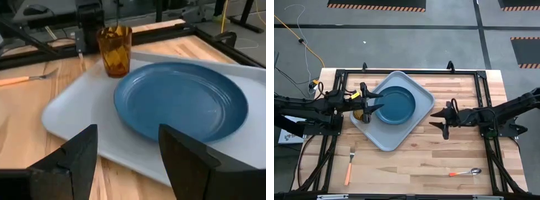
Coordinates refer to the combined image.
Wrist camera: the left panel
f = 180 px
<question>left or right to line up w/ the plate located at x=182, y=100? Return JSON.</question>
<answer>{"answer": "right"}</answer>
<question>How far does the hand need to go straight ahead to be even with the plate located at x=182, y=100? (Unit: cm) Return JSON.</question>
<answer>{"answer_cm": 26.0}</answer>
